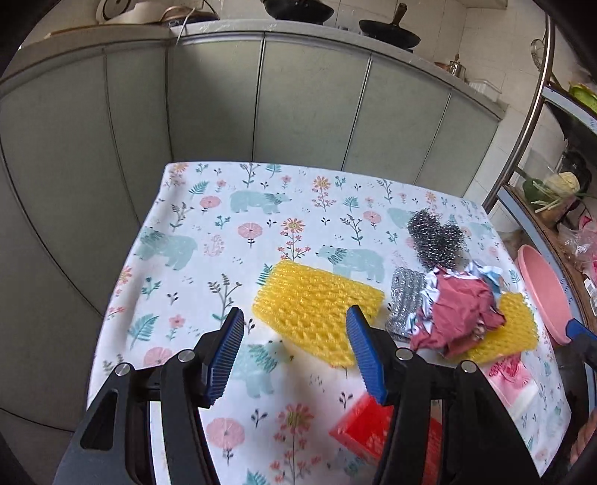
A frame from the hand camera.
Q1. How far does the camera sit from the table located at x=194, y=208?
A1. 21.8 cm

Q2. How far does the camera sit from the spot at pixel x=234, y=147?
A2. 86.7 cm

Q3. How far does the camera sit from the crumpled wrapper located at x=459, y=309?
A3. 10.6 cm

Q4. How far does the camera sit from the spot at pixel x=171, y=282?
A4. 15.8 cm

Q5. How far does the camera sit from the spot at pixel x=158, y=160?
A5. 74.2 cm

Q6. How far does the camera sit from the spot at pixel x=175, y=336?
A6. 13.3 cm

